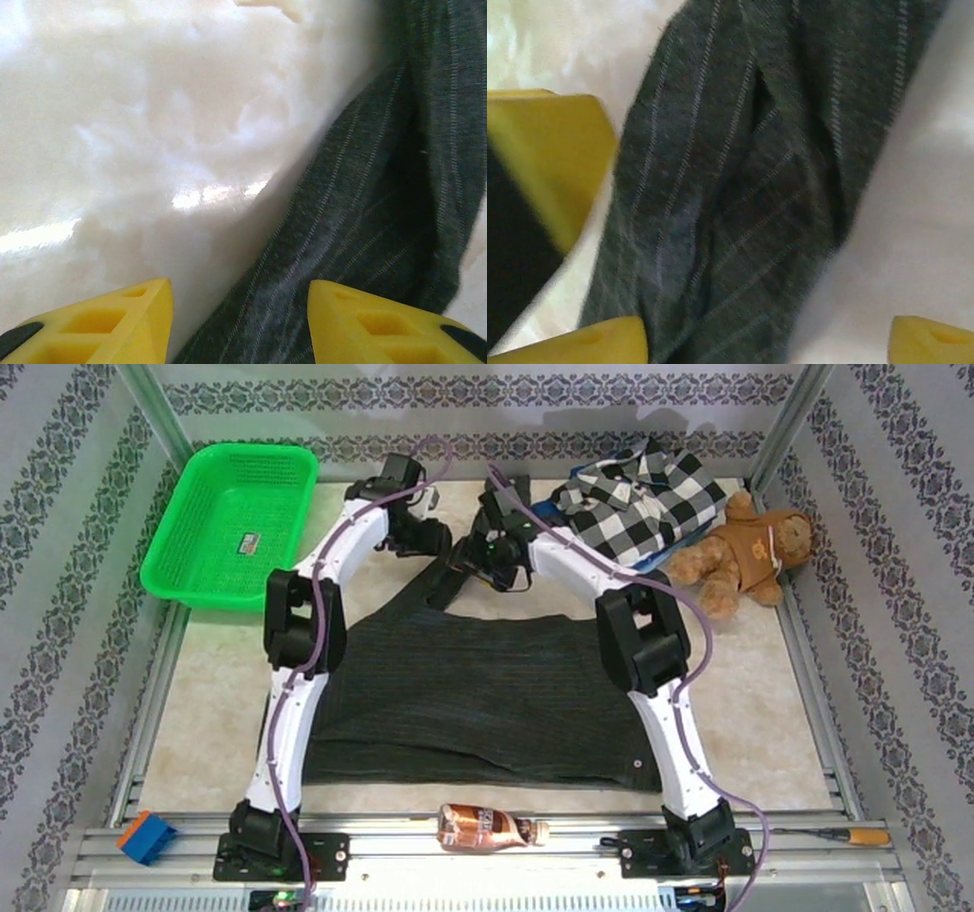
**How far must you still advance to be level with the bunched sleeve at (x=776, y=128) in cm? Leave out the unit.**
5.0

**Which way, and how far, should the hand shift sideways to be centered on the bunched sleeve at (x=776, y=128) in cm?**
0.3 to the right

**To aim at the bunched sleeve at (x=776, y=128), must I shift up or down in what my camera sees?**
up

